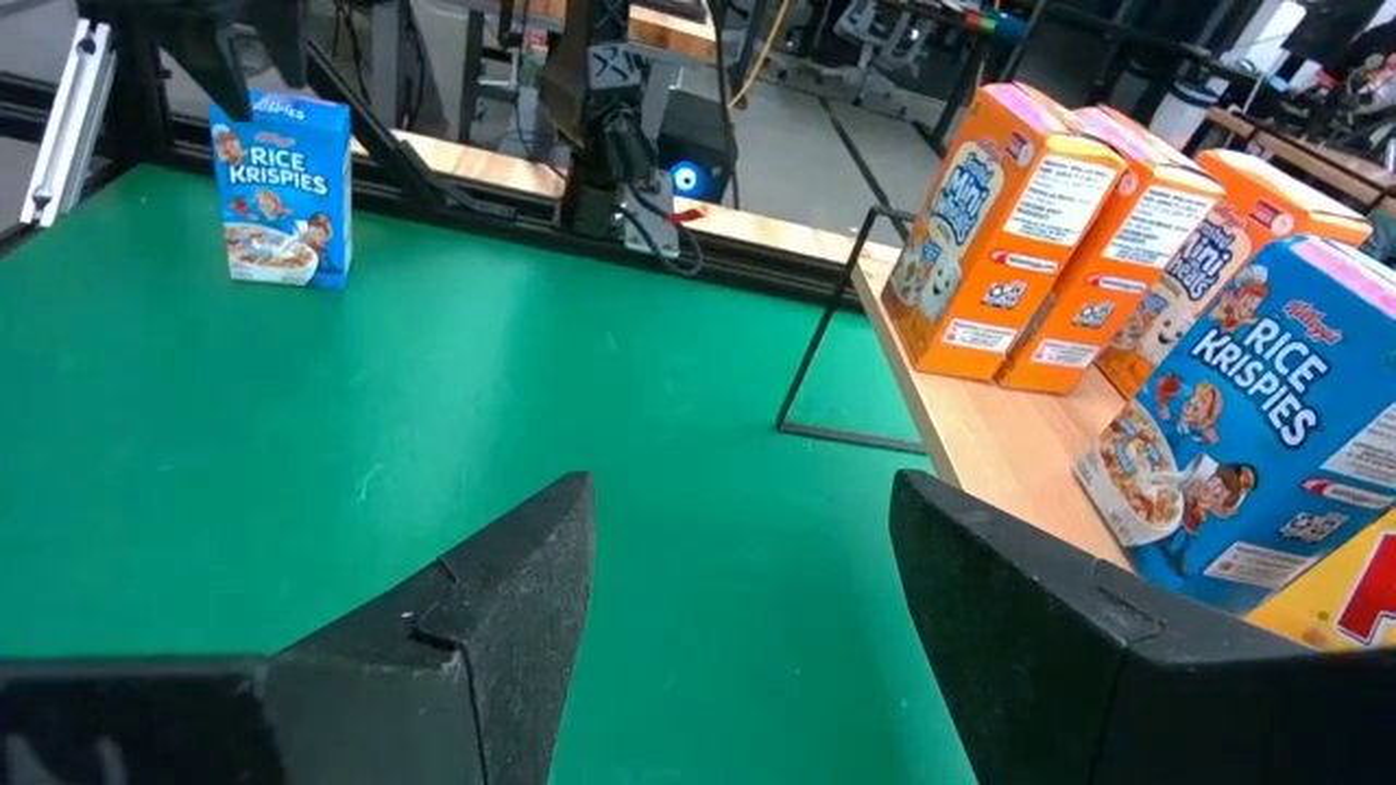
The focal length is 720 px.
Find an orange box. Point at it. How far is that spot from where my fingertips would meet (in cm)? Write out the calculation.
Where the fingertips would meet: pixel (766, 514), depth ≈ 10.9 cm
Orange box: pixel (1165, 195), depth ≈ 29.8 cm
Forward = object depth − fingertip depth = 29.8 − 10.9 = 18.9 cm
Right of the fingertips ≈ 18.7 cm
Down from the fingertips ≈ -10.2 cm
Straight-line distance = √(forward² + right² + down²) = √(18.9² + 18.7² + (-10.2)²) = 28.5 cm
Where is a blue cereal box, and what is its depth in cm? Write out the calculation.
Pixel: (284, 155)
Edges: (280, 97), (280, 282)
Span in pixels = 282 − 97 = 185 px
Actual span ≈ 12.4 cm
Depth = focal length × actual span / span in pixels = 720 × 12.4 / 185 = 48.3 cm
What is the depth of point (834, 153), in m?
3.772
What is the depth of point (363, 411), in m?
0.432
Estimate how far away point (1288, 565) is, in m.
0.247
